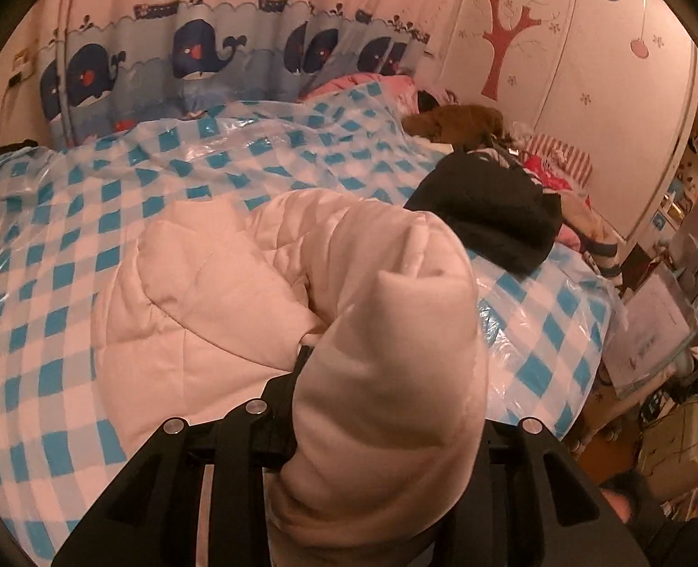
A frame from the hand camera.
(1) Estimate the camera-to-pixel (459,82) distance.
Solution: 114.4 cm
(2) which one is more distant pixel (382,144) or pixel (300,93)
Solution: pixel (300,93)
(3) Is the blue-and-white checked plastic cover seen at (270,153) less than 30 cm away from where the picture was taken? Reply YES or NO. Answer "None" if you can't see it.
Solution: NO
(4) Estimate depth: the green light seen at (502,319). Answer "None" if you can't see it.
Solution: None
